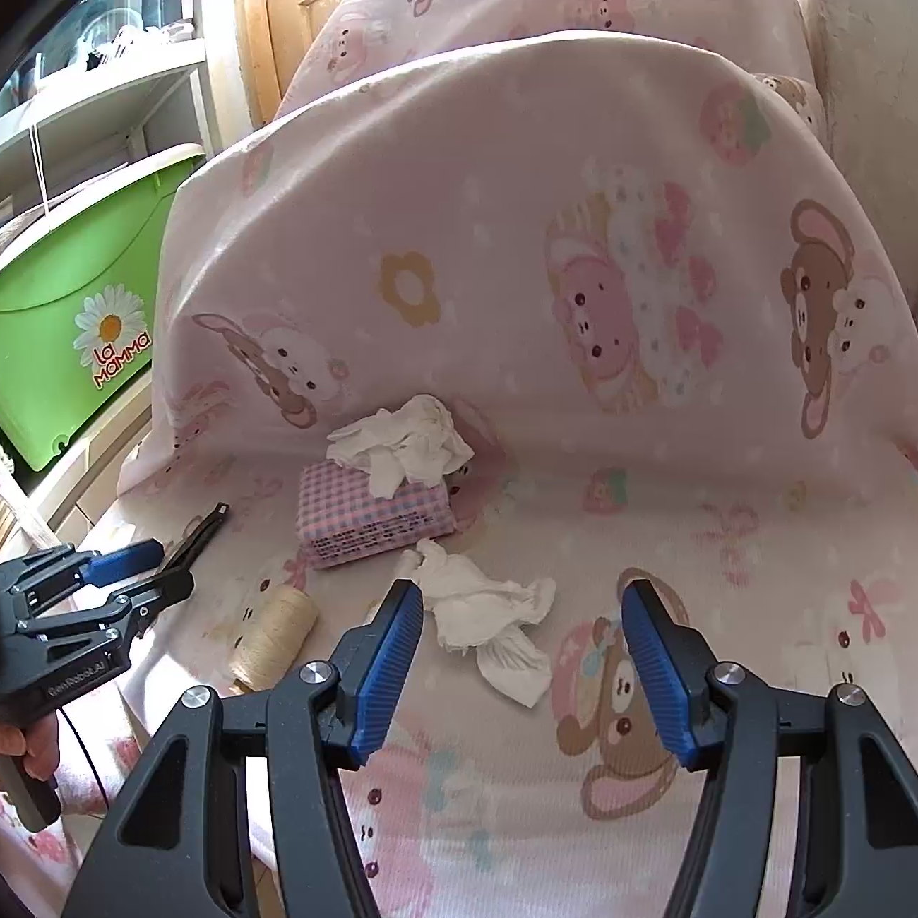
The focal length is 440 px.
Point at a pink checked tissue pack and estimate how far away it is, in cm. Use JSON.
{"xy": [340, 524], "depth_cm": 17.5}
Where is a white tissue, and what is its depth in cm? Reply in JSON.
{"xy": [407, 444], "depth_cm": 18.2}
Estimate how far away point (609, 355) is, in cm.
15.8
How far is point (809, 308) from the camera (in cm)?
13.9
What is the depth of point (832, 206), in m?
0.107
